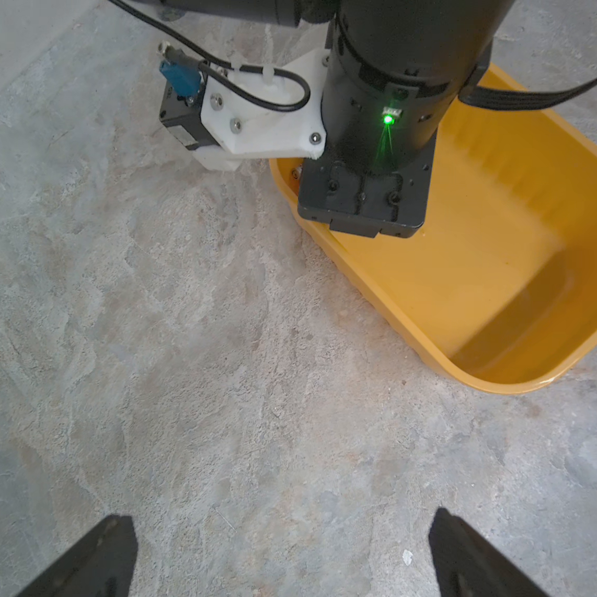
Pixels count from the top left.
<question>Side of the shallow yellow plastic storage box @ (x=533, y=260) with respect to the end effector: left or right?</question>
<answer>right</answer>
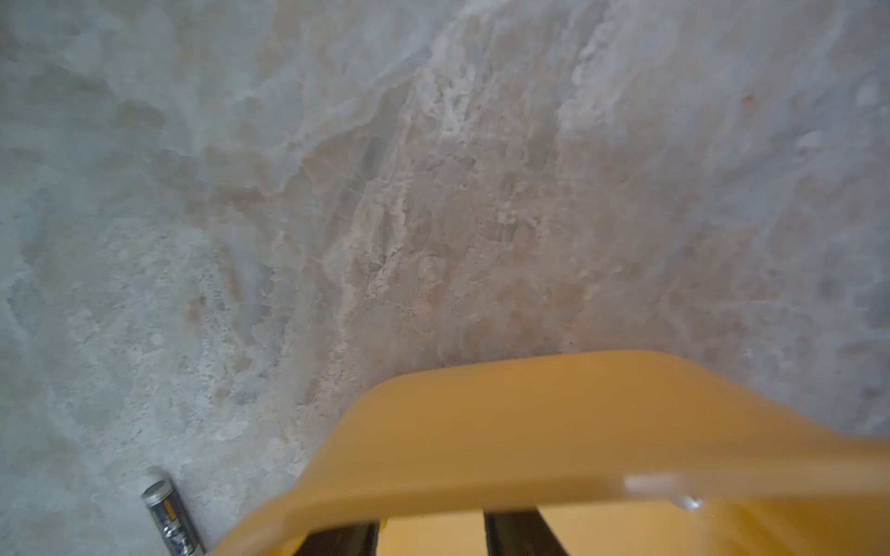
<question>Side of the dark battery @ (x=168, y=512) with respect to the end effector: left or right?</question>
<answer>left</answer>
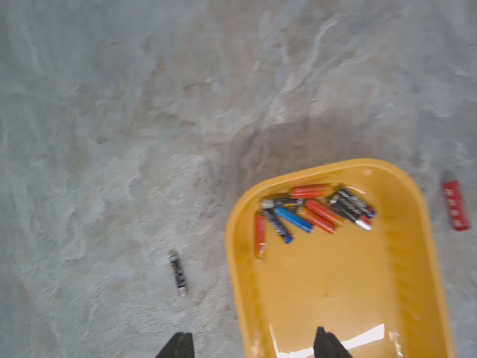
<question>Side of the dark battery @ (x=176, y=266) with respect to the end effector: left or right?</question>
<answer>left</answer>
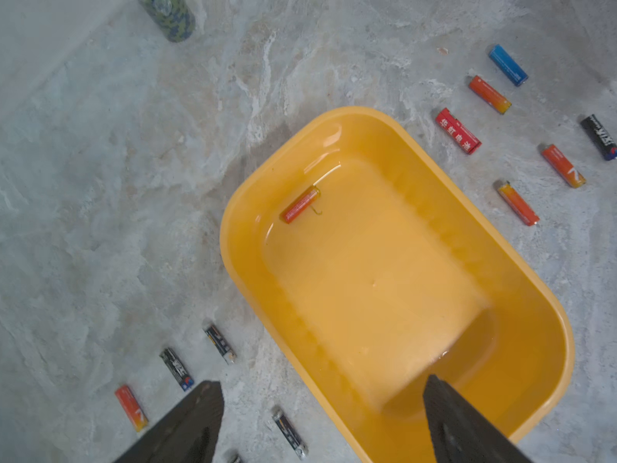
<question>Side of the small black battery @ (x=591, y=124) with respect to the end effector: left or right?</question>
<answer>right</answer>
